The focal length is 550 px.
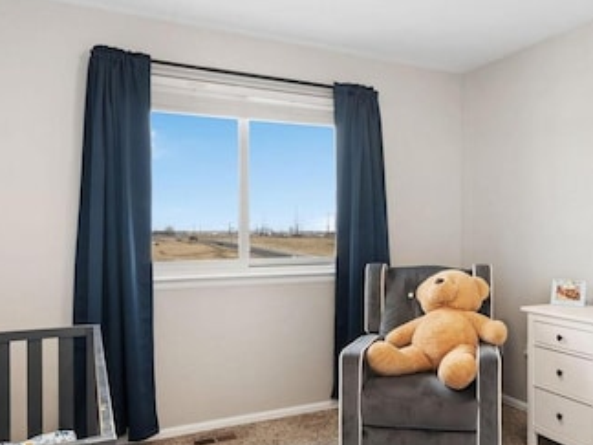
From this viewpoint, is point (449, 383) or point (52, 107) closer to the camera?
point (449, 383)

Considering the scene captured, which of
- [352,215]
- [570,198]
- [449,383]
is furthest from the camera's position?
[352,215]

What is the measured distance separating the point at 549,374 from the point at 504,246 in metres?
1.09

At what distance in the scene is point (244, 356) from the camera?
3.40 meters

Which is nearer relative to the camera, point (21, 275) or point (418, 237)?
point (21, 275)

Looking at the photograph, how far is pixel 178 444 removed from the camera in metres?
3.11

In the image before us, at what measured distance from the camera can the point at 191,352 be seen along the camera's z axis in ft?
10.8

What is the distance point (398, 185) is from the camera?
12.3ft

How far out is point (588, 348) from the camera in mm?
2363

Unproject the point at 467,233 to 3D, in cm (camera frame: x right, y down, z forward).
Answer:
(126, 8, 388)

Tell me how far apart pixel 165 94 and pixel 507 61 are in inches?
84.0

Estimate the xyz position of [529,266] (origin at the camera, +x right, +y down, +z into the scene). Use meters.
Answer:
(1.48, 0.28, 3.26)

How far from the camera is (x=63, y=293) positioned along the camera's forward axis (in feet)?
10.1

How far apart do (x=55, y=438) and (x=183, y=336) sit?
111cm

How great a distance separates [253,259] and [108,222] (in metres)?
0.85

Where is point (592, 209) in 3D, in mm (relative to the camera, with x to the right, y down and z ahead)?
(1627, -75, 2796)

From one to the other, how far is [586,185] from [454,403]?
1448 millimetres

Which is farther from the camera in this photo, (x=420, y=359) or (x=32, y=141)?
(x=32, y=141)

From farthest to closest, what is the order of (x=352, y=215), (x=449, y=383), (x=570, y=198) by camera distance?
(x=352, y=215) → (x=570, y=198) → (x=449, y=383)

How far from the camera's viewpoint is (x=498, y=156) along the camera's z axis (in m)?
3.56

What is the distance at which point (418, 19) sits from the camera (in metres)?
3.02

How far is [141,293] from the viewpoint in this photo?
3.09m

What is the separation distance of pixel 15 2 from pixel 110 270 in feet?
4.47
